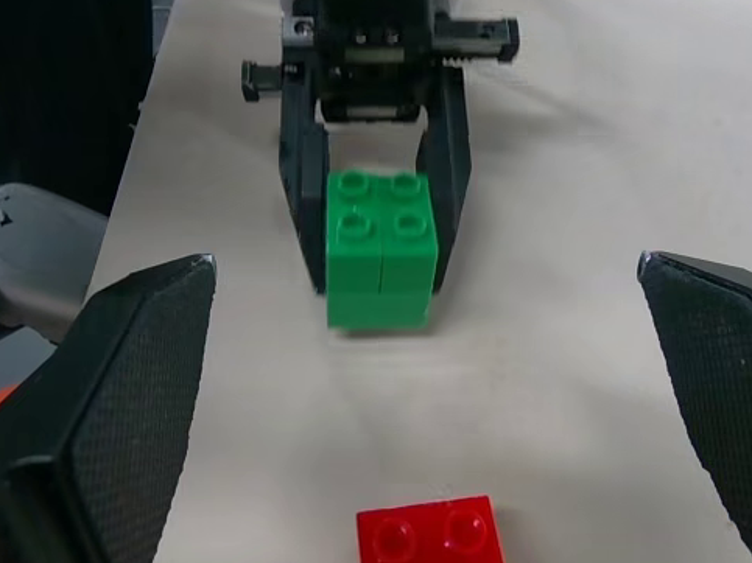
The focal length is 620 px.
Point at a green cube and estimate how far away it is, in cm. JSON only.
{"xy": [390, 248], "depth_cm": 17.2}
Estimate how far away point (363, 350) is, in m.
0.197
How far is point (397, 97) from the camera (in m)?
0.217
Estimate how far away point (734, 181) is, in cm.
24.3
